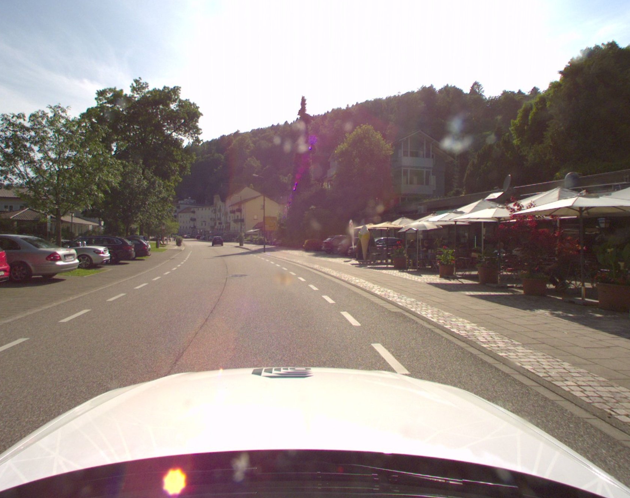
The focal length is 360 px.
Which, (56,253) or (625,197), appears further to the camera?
(56,253)

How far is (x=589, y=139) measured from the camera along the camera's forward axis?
31456 millimetres

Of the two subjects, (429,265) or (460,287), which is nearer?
(460,287)

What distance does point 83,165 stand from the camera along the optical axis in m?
12.7

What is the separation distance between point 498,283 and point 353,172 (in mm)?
29543

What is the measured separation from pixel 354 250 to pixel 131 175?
1587 cm

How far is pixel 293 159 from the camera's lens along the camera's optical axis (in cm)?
5372

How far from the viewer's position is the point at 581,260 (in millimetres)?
10446

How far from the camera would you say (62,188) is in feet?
47.4

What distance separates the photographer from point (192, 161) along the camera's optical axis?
4363 centimetres

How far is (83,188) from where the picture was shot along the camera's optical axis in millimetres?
12879

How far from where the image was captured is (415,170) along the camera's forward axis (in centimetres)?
4498

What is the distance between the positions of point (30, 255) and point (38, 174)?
4496 millimetres

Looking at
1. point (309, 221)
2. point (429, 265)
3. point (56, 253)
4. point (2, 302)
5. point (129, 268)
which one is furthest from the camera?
point (309, 221)

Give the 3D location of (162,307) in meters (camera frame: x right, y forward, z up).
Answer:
(-3.27, 7.48, -1.23)

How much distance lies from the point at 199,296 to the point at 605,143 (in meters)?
35.4

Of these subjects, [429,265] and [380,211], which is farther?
[380,211]

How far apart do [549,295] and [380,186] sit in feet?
103

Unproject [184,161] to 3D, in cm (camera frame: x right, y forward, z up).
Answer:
(-1506, 3974, 989)

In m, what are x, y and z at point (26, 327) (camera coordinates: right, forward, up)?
(-4.86, 5.67, -1.31)

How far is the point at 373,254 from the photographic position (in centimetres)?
2109

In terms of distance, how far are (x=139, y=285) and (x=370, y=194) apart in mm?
32538

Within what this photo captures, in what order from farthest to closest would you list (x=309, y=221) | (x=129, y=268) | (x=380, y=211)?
1. (x=309, y=221)
2. (x=380, y=211)
3. (x=129, y=268)
